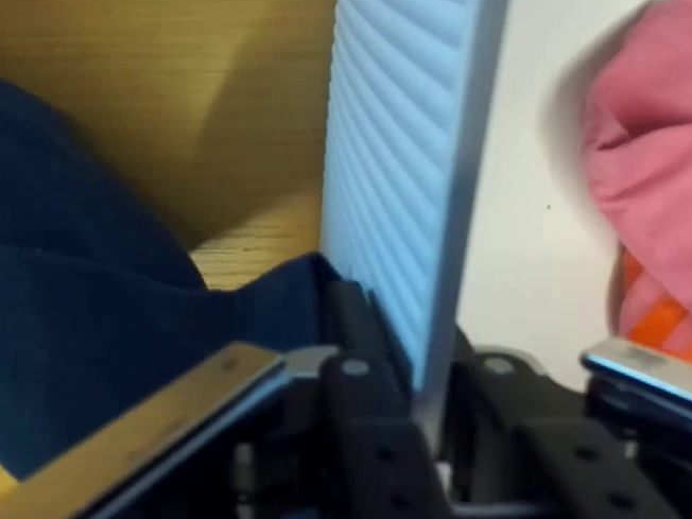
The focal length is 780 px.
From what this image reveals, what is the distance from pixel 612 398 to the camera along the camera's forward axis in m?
0.130

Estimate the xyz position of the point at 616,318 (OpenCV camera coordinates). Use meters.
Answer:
(0.105, 0.023, 0.322)

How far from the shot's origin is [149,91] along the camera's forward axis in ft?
0.848

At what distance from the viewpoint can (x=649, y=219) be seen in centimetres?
26.3

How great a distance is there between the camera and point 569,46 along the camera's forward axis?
271 mm

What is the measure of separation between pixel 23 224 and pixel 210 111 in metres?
0.082

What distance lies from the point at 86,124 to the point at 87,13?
3.7 cm

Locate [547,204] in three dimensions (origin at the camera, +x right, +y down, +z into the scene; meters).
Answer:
(0.073, -0.020, 0.296)

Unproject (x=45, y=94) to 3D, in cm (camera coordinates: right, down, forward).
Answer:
(-10.2, -5.6, 25.4)

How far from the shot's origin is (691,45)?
25.6cm

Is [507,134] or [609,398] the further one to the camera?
[507,134]

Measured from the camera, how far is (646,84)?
258 millimetres

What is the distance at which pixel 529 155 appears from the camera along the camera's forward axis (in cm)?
28.6

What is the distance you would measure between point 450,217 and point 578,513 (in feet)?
0.158

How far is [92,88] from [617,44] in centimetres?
17.6

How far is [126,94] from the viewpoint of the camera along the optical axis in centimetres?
25.8

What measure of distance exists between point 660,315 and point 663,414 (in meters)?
0.173

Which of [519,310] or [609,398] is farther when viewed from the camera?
[519,310]

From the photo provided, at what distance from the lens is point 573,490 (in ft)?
0.307

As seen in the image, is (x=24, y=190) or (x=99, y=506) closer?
(x=99, y=506)

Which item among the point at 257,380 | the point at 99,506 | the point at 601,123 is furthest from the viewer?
the point at 601,123

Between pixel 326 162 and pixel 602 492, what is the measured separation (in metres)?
0.172

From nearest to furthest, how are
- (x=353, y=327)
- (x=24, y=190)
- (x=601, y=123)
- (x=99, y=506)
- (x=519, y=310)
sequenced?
(x=99, y=506)
(x=353, y=327)
(x=24, y=190)
(x=601, y=123)
(x=519, y=310)
